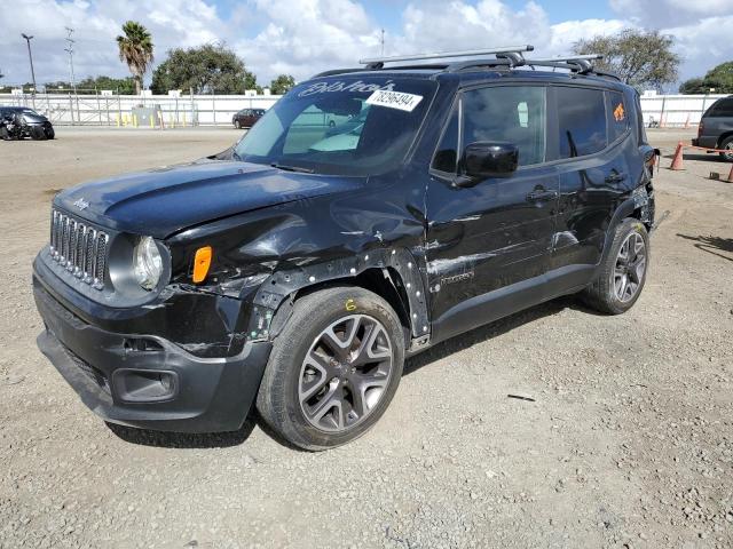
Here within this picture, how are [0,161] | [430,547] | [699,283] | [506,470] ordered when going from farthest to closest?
[0,161]
[699,283]
[506,470]
[430,547]

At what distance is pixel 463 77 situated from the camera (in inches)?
142

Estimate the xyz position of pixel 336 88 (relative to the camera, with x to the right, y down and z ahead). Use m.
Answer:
(-0.20, -1.24, 4.01)

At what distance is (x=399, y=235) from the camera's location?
10.3 feet

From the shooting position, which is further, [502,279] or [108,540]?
[502,279]

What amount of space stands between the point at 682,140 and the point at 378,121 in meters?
30.0

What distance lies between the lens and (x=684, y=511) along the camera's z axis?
2.70 meters

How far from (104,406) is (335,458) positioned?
44.7 inches

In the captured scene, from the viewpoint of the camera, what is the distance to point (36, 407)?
348 cm

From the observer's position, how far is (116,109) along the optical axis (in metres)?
51.7

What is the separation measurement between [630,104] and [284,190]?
3495mm

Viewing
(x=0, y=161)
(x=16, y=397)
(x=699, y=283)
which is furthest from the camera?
(x=0, y=161)

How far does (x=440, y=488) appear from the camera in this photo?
2852 millimetres

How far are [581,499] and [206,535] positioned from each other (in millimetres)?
1682

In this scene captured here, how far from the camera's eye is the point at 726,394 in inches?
149

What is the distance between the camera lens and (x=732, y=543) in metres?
2.51

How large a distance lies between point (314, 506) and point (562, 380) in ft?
6.54

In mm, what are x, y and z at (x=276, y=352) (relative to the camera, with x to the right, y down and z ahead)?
(-409, 357, 2752)

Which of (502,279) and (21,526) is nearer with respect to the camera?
(21,526)

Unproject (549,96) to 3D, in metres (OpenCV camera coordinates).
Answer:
(1.26, -1.23, 4.17)

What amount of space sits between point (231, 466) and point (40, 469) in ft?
3.01

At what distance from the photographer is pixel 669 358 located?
14.0 ft

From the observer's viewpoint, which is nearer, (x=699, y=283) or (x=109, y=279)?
(x=109, y=279)
